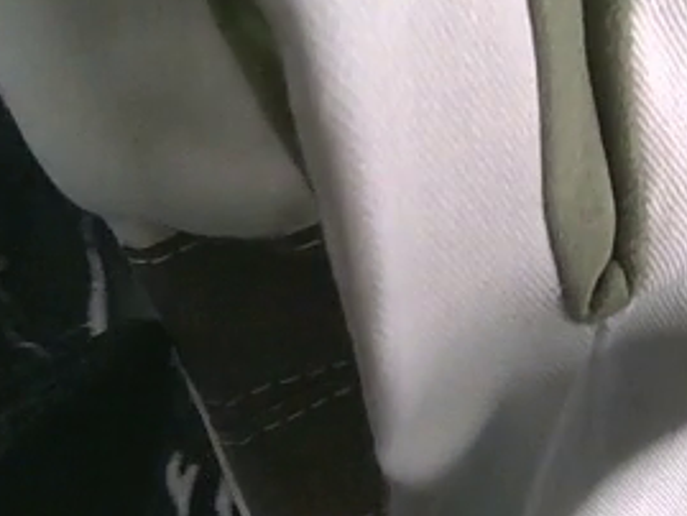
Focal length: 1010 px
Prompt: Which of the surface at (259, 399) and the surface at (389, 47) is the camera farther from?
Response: the surface at (259, 399)

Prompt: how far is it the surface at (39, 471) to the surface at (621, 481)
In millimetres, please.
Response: 78 mm

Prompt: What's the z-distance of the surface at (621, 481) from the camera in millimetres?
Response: 141 mm

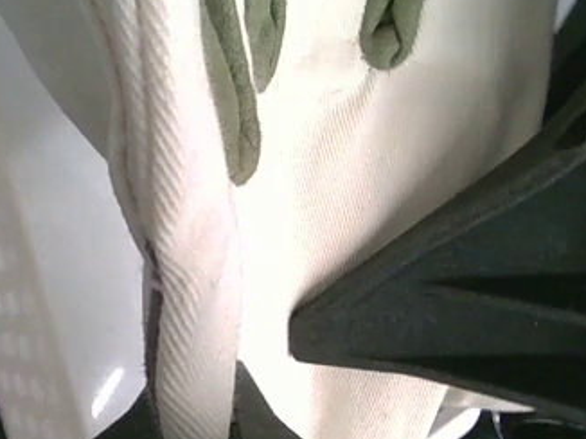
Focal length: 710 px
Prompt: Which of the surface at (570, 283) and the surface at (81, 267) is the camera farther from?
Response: the surface at (81, 267)

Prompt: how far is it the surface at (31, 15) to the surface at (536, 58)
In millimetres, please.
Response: 98 mm

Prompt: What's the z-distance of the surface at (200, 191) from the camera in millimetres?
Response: 97 mm

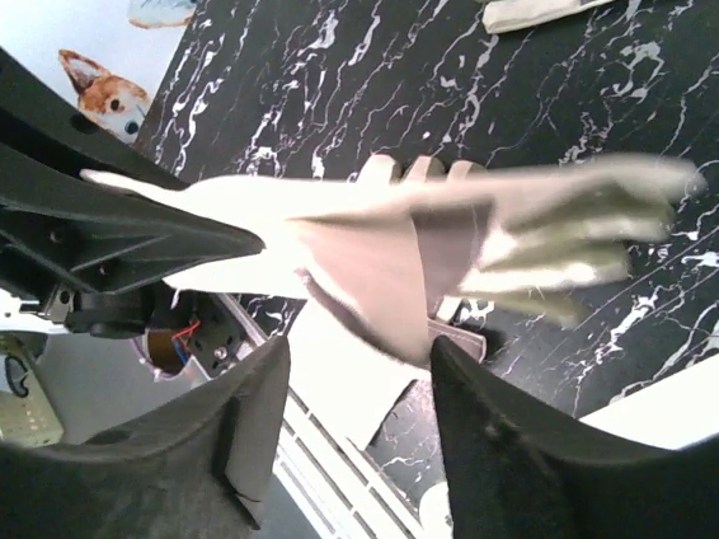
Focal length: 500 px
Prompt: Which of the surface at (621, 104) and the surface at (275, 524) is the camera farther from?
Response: the surface at (275, 524)

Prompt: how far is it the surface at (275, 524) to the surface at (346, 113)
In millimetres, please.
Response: 415 mm

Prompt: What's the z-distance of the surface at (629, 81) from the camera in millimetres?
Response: 351 mm

